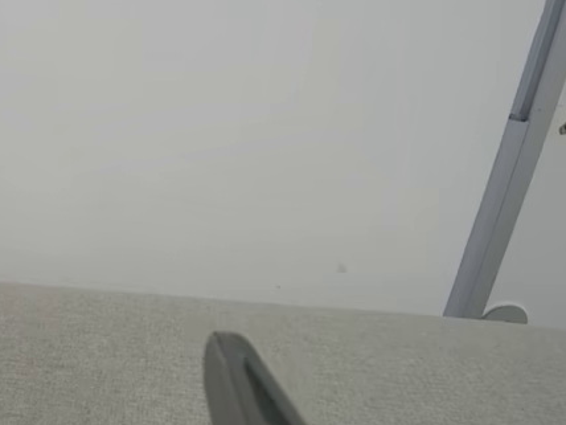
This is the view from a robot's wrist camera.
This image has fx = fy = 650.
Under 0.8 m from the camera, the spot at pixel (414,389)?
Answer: Yes.
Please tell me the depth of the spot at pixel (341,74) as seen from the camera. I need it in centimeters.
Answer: Looks like 58.2 cm.
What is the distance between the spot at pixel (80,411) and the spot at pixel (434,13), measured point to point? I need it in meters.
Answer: Roughly 0.416 m in a straight line.
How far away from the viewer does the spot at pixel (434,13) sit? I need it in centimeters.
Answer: 57.6 cm, roughly.
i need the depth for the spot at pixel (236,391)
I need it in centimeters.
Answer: Around 9.3 cm.
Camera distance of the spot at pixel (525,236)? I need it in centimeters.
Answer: About 73.9 cm.
